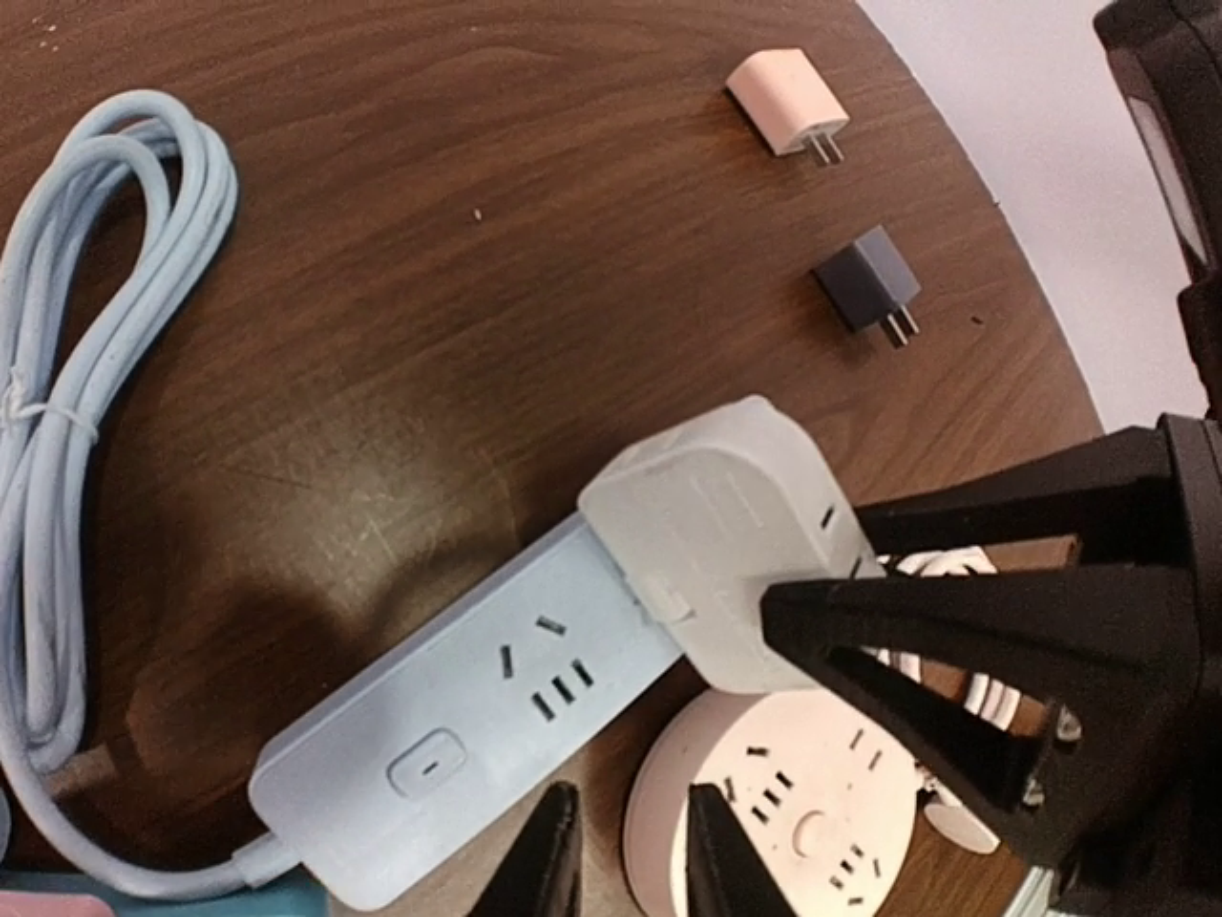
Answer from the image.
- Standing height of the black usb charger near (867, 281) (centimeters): 2.8
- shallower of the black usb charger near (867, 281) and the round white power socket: round white power socket
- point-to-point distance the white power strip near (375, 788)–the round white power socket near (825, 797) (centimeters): 12.9
